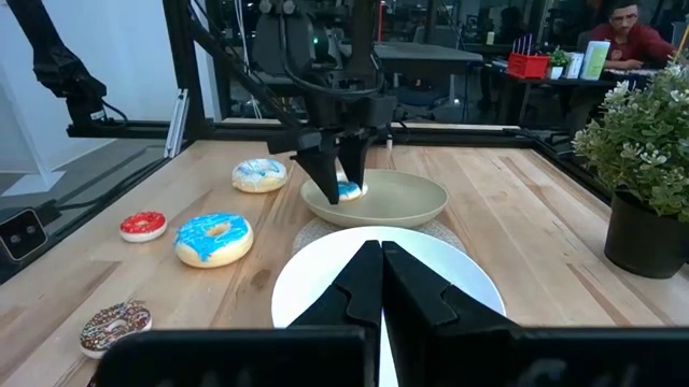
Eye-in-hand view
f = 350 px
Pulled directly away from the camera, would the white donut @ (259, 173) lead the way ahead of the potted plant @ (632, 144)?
yes

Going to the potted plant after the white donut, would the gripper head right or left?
right

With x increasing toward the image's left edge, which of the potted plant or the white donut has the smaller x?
the potted plant

